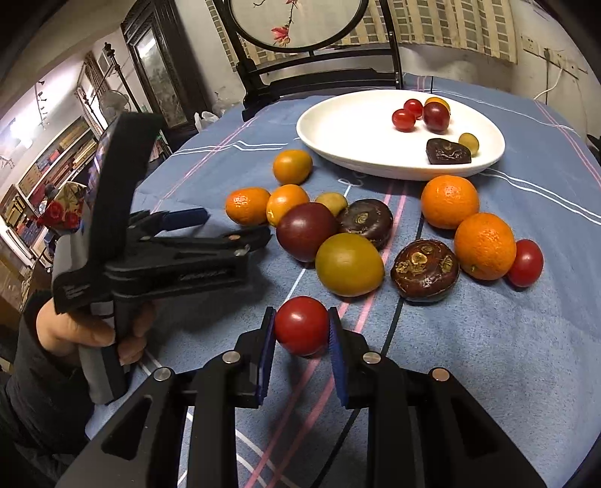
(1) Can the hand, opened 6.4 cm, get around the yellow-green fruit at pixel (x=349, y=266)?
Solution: Yes.
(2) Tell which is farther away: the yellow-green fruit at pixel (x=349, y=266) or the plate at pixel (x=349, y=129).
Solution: plate
